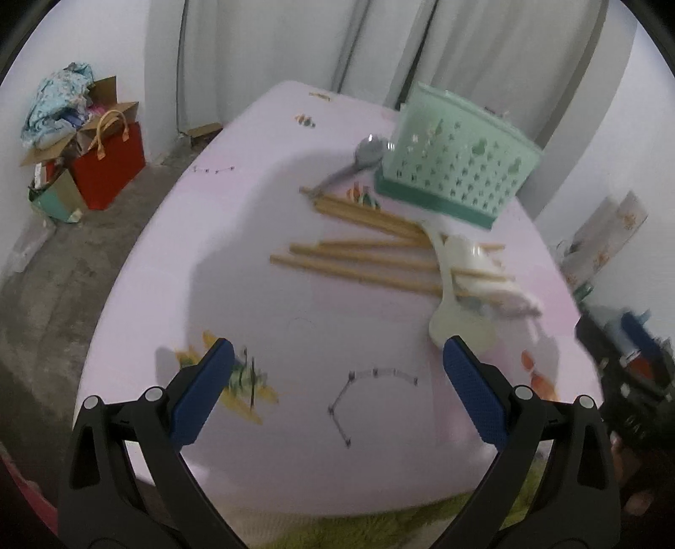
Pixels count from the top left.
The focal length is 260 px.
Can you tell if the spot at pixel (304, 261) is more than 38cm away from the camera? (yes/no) no
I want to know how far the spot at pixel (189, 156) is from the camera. 102.4cm
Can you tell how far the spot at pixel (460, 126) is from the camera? 22.1cm
